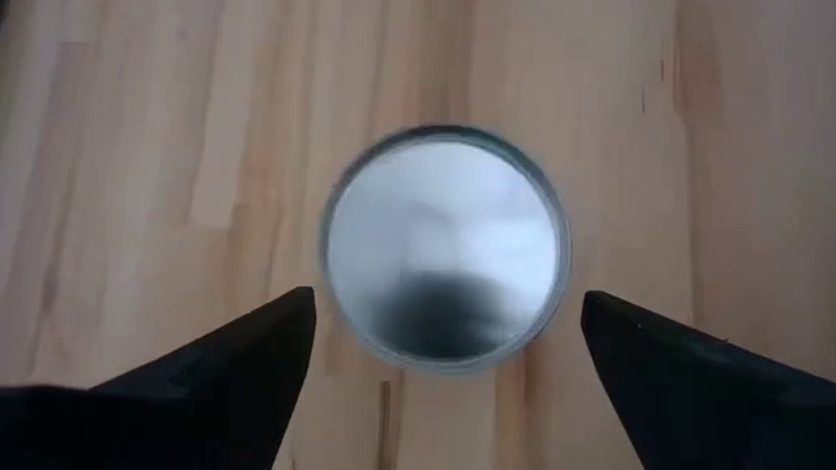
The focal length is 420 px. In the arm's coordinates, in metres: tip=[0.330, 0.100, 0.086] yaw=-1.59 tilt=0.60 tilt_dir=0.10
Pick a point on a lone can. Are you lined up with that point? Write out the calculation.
Lone can: at (444, 242)
Spot straight below the gripper: (459, 314)
Error right in the picture ~ -0.003 m
Error up in the picture ~ 0.020 m
Picture right, in the arm's axes = (cos(yaw), sin(yaw)) = (cos(-1.59), sin(-1.59)) = (-0.019, -1.000)
Picture up, in the arm's axes = (-sin(yaw), cos(yaw)) = (1.000, -0.019)
Move = error right * picture right + error up * picture up = -0.003 * (-0.019, -1.000) + 0.020 * (1.000, -0.019) = (0.020, 0.003) m
Target = tip + move = (0.330, 0.100) + (0.020, 0.003) = (0.350, 0.103) m
Distance to move = sqrt(0.020**2 + 0.003**2) = 0.02022 m
Lined up (within 0.02 m)? 0.02022 >= 0.02, so no
